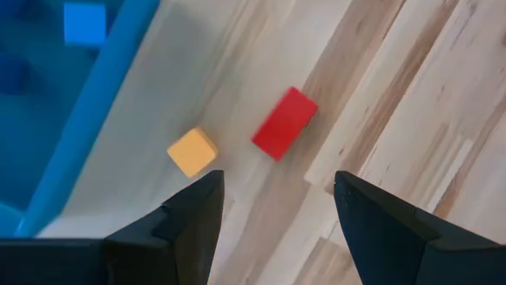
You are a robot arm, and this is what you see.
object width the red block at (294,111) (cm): 2.9
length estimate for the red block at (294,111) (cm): 5.9
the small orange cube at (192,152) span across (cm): 3.2
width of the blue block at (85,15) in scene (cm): 3.0
